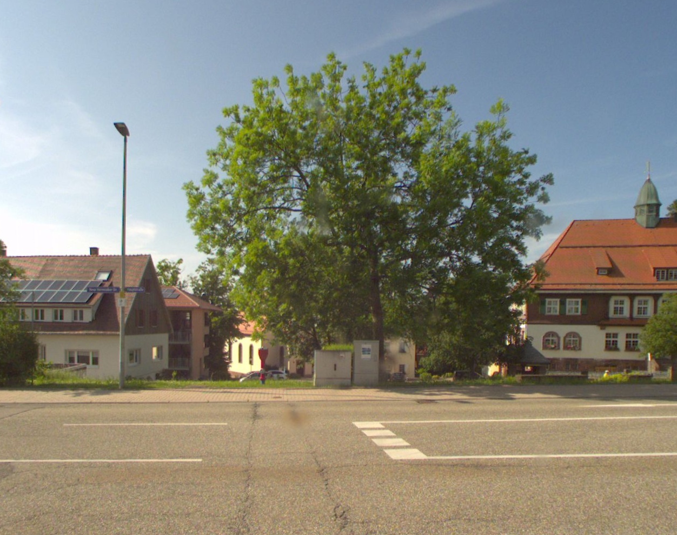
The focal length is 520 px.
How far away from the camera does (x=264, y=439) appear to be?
7941 millimetres

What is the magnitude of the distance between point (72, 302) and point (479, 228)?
32693 millimetres

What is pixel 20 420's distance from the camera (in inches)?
382

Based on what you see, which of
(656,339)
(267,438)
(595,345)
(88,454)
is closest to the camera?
(88,454)

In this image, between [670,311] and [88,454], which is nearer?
[88,454]

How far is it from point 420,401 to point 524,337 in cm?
5207

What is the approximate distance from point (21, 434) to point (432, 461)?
6.80 m

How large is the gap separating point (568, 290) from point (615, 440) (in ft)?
177

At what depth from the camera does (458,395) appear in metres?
14.3

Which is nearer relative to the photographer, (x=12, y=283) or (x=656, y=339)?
(x=12, y=283)

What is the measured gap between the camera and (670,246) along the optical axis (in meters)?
61.7

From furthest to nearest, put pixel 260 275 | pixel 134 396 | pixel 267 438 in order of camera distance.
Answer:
pixel 260 275 > pixel 134 396 > pixel 267 438

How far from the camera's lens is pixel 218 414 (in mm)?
10627

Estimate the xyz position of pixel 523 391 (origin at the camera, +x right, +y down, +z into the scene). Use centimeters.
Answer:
(511, 349, 1502)

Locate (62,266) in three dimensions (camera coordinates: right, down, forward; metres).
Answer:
(-23.15, -0.16, 42.03)

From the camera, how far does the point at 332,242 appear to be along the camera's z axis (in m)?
17.1

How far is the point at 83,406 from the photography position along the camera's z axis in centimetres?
1178

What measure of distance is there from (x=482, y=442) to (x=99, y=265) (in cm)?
4067

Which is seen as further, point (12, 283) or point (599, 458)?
point (12, 283)

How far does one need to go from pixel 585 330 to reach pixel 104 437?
58768 mm

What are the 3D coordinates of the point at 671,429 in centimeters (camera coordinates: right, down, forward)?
(568, 279, 938)

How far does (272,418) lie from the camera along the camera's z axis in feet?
33.2

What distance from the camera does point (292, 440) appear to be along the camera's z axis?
7824mm
